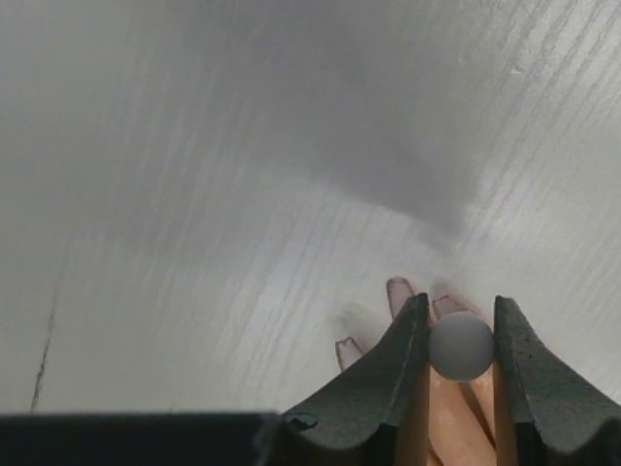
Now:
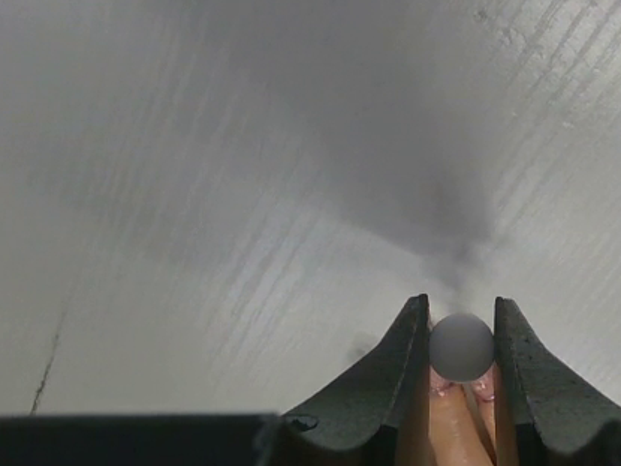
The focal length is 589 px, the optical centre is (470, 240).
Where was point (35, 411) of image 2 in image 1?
[35, 401]
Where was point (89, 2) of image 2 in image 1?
out of view
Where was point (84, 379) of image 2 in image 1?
[81, 361]
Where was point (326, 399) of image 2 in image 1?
on the gripper
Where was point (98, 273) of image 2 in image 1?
[85, 249]
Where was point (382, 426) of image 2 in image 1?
on the gripper
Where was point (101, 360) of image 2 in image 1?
[95, 340]
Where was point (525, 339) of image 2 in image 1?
on the gripper
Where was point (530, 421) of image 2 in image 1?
on the gripper
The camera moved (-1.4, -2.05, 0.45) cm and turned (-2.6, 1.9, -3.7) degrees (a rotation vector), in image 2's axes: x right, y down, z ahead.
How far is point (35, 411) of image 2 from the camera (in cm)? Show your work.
Match in image 1: (35, 401)
Lens distortion: too large to triangulate
Depth ≈ 18.3 cm
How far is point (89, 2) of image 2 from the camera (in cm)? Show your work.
Match in image 1: out of view, so can't triangulate
Depth ≈ 11.4 cm
